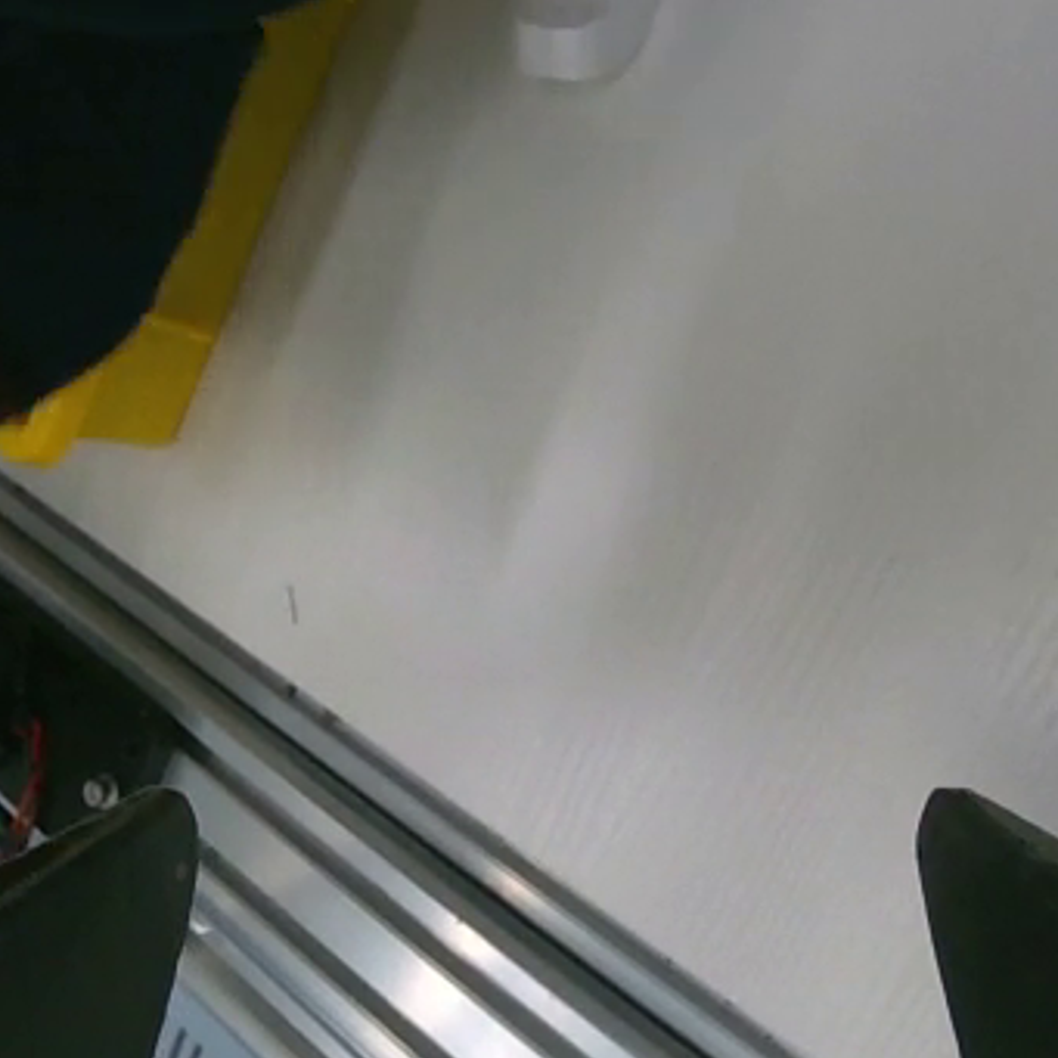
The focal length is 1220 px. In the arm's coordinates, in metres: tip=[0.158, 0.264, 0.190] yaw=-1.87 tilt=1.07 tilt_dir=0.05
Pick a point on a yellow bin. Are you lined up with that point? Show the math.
Yellow bin: at (134, 395)
Going straight down, the gripper lands at: (945, 788)
Offset right in the image ≈ -0.272 m
Offset up in the image ≈ 0.134 m
Image right, in the arm's axes = (cos(yaw), sin(yaw)) = (cos(-1.87), sin(-1.87)) = (-0.295, -0.956)
Image up, in the arm's axes = (-sin(yaw), cos(yaw)) = (0.956, -0.295)
Move = offset right · image right + offset up · image up = -0.272 · (-0.295, -0.956) + 0.134 · (0.956, -0.295) = (0.208, 0.221) m
Target = tip + move = (0.158, 0.264) + (0.208, 0.221) = (0.366, 0.485) m
Distance to move = √(0.208² + 0.221²) = 0.303 m
Lined up (within 0.02 m)? 0.303 ≥ 0.02, so no
